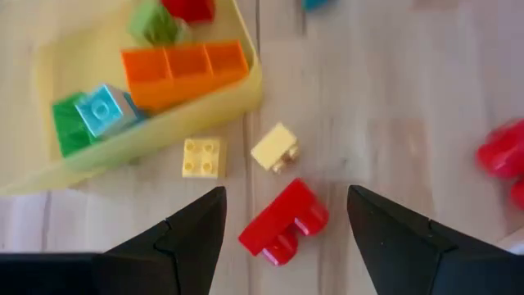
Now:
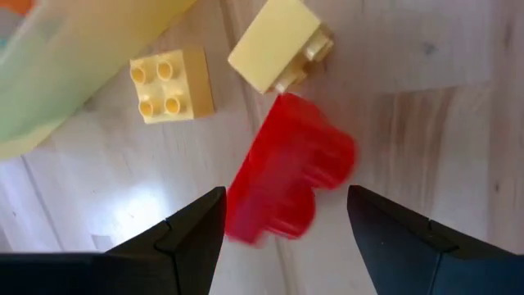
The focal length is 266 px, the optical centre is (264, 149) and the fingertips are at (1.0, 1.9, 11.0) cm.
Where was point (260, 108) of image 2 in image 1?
[255, 180]
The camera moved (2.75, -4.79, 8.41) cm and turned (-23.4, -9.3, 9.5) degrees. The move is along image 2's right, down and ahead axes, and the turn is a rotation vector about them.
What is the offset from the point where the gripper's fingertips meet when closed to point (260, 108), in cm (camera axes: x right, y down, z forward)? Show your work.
Match in image 1: (255, 180)
Lens distortion: small
With the camera's turn undone = (255, 180) rotated by (23.4, 9.3, -9.5) degrees = (295, 66)
Parallax in y = 66 - 108 = -42 px
Pixels from centre = 66 - 149 = -83 px
Depth = (focal length * move down - pixels from centre * move ahead) / parallax = (266 * (-4.79) - (-83) * 8.41) / (-42) = (-1274.14 - (-698.03)) / (-42) = -576.11 / (-42) = 13.7 cm
Right of the camera = (x - centre x) * depth / focal length = (260 - 264) * 13.7 / 266 = -0.2 cm
Down from the camera = (y - centre y) * depth / focal length = (108 - 149) * 13.7 / 266 = -2.1 cm
From the fingertips = (right, down, depth) - fingertips = (-0.2, -2.1, 13.7) - (1.0, 1.9, 11.0) = (-1.2, -4.0, 2.7) cm
Would the fingertips close on that exact spot? no
